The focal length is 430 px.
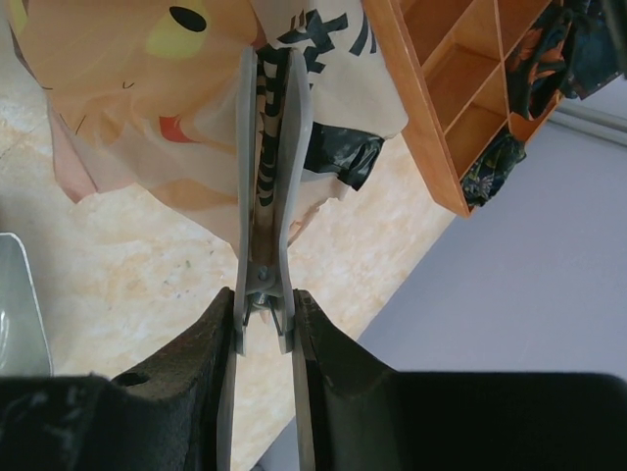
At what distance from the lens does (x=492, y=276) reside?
0.641 meters

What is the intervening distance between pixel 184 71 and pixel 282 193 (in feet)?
0.185

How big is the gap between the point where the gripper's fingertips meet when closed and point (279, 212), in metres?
0.043

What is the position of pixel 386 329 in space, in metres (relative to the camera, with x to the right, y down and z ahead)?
(0.112, 0.146, 0.669)

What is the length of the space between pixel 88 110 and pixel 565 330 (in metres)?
0.619

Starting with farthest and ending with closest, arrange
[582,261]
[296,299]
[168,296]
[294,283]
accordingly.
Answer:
1. [582,261]
2. [294,283]
3. [168,296]
4. [296,299]

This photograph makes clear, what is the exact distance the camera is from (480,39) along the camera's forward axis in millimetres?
370

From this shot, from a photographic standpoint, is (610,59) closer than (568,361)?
Yes

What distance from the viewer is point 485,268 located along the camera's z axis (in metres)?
0.648

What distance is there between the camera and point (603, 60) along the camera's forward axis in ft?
1.502

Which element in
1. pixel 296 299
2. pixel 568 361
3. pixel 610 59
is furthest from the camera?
pixel 568 361

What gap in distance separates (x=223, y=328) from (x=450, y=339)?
586 millimetres

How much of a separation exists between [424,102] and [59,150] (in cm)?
25.6

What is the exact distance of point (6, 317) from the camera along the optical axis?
0.228m

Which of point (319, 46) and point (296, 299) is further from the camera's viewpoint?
point (296, 299)

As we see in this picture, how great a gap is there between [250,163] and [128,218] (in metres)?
0.180

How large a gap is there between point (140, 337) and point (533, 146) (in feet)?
2.106

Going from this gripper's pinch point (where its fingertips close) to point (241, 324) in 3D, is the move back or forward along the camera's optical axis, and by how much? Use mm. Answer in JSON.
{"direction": "back", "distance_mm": 41}

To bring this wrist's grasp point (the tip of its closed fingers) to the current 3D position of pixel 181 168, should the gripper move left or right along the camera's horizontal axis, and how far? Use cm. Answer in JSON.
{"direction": "left", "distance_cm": 2.9}

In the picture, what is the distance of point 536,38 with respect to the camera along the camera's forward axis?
38.0cm

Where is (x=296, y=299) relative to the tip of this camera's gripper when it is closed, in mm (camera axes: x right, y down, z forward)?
(10, -2, -22)

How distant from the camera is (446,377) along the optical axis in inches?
1.37

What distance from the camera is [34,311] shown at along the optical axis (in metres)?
0.213

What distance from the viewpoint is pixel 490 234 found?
0.664m

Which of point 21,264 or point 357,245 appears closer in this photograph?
point 21,264

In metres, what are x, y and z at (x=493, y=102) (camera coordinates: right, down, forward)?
(0.179, -0.133, 0.439)

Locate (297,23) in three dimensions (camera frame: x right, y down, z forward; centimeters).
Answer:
(-0.4, -5.1, 10.1)
